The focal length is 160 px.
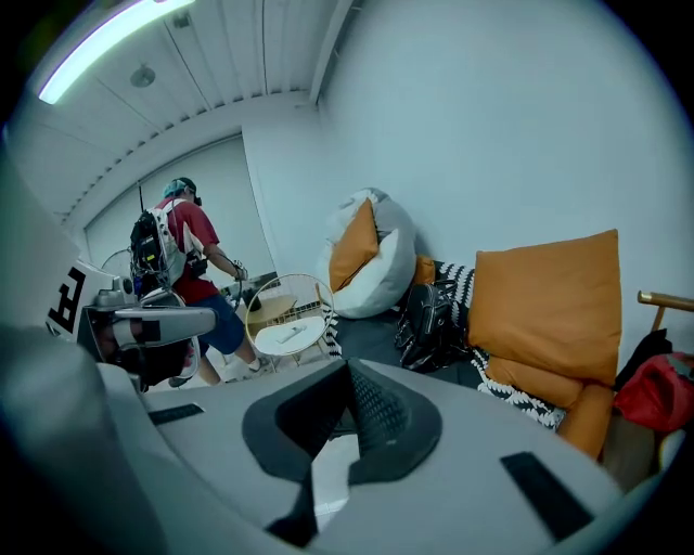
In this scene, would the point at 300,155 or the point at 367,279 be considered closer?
the point at 367,279

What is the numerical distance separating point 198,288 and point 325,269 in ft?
2.798

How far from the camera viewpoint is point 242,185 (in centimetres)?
178.5

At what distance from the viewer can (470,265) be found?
0.672 meters

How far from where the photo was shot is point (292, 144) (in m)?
1.699

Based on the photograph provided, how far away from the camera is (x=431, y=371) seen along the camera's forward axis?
0.531 metres

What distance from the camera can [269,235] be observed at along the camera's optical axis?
6.191ft

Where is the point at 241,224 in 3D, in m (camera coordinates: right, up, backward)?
(-1.394, 0.679, -1.879)

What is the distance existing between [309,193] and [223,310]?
161.8 cm

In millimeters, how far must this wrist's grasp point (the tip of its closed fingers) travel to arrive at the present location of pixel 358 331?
825

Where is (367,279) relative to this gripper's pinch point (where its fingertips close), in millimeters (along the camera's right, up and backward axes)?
(102, 41, -693)

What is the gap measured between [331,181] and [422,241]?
1.539 metres

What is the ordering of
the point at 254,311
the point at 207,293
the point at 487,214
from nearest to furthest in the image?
the point at 487,214 < the point at 207,293 < the point at 254,311

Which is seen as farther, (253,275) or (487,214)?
(253,275)

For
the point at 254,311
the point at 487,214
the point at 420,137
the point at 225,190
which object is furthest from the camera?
the point at 225,190

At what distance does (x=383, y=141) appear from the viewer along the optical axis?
3.122 ft

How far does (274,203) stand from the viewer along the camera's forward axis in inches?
71.50

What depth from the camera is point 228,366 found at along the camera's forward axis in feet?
4.203

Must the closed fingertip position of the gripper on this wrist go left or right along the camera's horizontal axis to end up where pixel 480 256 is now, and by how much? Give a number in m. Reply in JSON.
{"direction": "right", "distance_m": 0.545}

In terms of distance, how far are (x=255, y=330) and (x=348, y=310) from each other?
2.493ft

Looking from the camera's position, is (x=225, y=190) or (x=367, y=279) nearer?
(x=367, y=279)

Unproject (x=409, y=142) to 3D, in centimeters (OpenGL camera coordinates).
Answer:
(36.1, 78.6, -76.9)

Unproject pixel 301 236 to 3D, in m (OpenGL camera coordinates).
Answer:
(-0.570, 0.497, -1.973)

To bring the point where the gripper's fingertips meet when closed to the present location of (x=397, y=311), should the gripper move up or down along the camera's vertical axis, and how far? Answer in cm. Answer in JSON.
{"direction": "down", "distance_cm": 15.8}

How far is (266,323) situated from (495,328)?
1.298 metres

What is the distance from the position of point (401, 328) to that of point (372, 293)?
0.223 metres

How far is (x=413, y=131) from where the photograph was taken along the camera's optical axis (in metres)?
0.710
